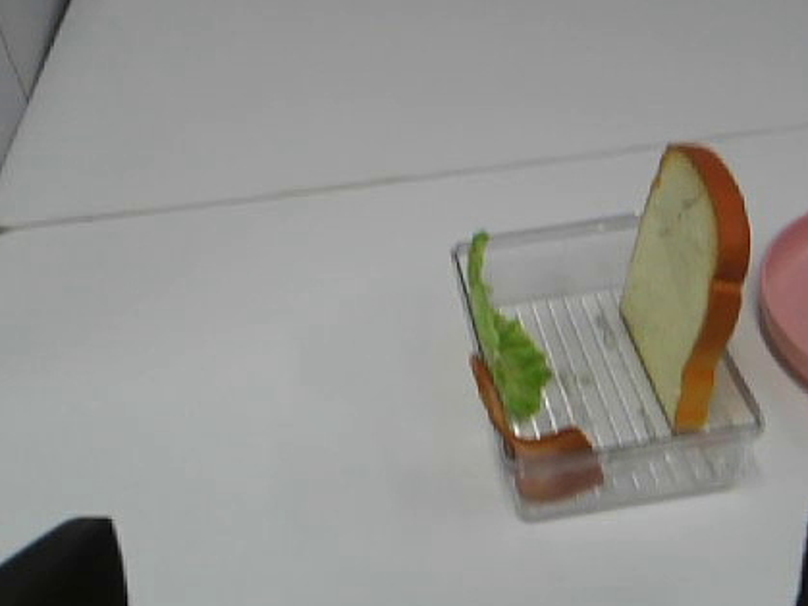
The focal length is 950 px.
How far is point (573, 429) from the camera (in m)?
0.54
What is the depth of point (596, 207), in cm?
71.5
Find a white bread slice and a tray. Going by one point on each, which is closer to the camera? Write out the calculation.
White bread slice: at (691, 246), depth ≈ 50.3 cm
Tray: at (554, 278), depth ≈ 63.1 cm
Depths: 50.3 < 63.1
Closer: white bread slice
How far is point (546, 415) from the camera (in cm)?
55.9
